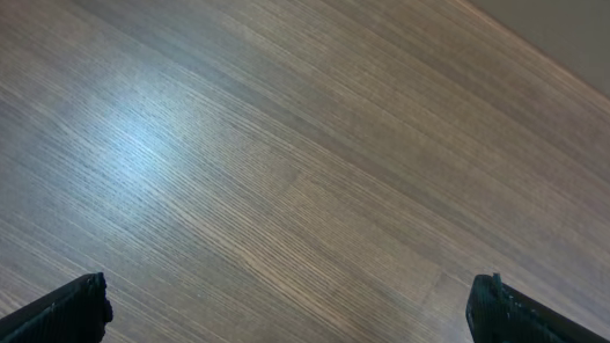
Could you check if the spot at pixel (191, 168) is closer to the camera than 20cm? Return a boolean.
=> False
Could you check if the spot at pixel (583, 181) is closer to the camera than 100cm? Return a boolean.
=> True
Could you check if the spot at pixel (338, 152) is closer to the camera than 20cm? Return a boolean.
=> False
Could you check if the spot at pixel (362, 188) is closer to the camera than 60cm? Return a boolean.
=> True
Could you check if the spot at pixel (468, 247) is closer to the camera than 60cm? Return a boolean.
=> True
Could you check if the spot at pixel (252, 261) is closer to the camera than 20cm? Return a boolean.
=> False
